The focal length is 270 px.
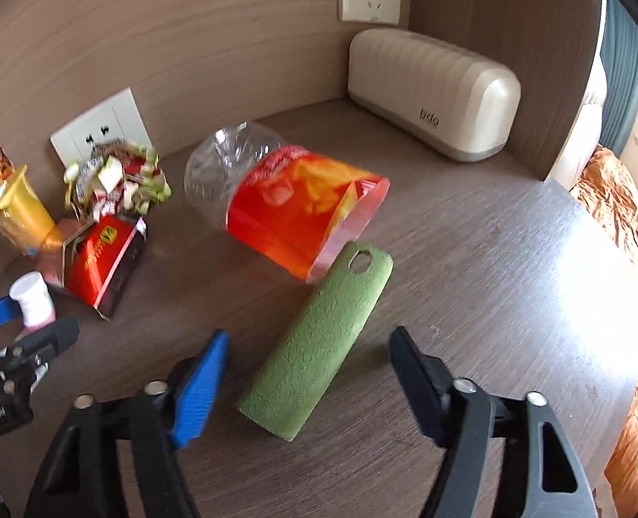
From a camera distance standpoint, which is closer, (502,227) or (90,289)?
(90,289)

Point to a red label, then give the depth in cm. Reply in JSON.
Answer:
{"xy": [292, 200], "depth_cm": 11.8}

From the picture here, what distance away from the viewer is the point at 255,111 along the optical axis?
24.3cm

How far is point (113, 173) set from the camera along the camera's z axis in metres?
0.139

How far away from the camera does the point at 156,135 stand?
0.652ft

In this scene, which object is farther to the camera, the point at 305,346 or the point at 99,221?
the point at 99,221

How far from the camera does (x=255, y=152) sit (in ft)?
0.451

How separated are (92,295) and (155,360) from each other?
0.050 metres

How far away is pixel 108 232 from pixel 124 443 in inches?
4.66

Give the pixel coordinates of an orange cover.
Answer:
(635, 244)

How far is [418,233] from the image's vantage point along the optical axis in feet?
0.536

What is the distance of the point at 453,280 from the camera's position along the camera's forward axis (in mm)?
143

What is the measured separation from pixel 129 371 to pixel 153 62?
23.0 cm

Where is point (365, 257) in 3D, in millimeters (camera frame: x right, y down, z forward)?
(21, -1, 120)

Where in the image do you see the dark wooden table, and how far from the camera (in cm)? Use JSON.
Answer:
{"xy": [486, 293], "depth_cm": 13.8}

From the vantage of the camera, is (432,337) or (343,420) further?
(432,337)

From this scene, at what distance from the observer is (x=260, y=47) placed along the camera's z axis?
0.627ft

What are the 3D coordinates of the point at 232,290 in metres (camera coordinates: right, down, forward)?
(-0.047, 0.017, 0.140)

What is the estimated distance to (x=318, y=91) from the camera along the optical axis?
0.859 feet

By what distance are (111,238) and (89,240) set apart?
0.015 m

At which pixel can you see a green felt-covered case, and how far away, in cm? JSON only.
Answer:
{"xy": [319, 341], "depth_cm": 10.0}

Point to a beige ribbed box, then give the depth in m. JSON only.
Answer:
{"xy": [433, 94], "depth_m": 0.182}
